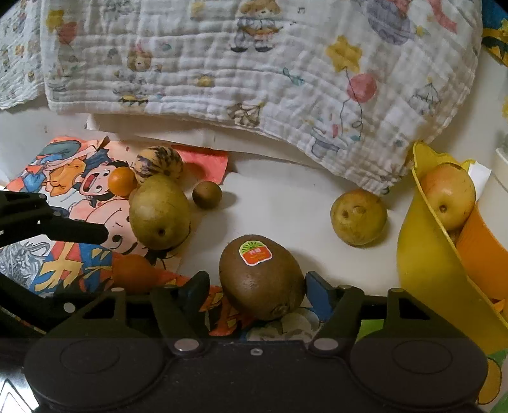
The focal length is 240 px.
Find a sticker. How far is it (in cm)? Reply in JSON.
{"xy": [256, 254], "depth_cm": 14.3}
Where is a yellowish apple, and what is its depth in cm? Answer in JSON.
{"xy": [357, 217], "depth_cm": 18.8}
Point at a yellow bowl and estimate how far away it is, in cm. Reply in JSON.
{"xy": [425, 263], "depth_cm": 13.3}
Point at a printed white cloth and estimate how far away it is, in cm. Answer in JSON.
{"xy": [254, 64], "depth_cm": 17.0}
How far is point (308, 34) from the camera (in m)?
0.139
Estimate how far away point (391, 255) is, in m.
0.212
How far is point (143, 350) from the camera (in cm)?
4.8
